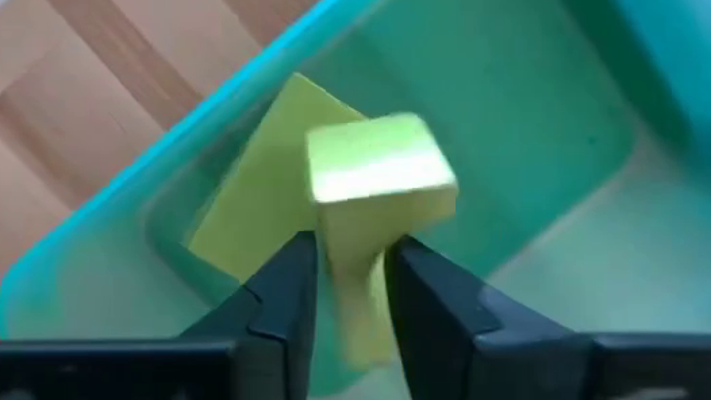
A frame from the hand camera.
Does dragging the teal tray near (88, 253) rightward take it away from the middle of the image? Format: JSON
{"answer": "no"}

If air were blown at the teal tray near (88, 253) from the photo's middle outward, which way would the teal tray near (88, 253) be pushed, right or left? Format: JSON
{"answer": "left"}

